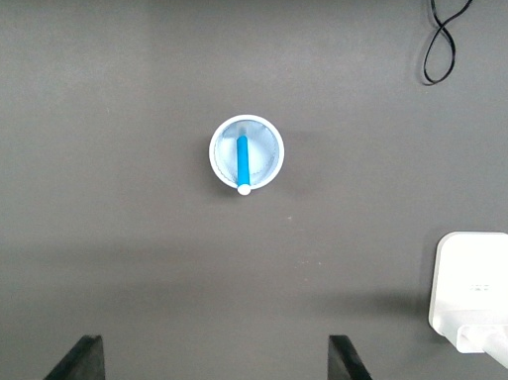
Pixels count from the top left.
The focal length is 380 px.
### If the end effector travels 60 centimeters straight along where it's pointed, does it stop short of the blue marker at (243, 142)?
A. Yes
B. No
B

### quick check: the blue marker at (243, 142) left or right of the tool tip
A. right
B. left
A

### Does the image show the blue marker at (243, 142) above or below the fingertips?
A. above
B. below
A

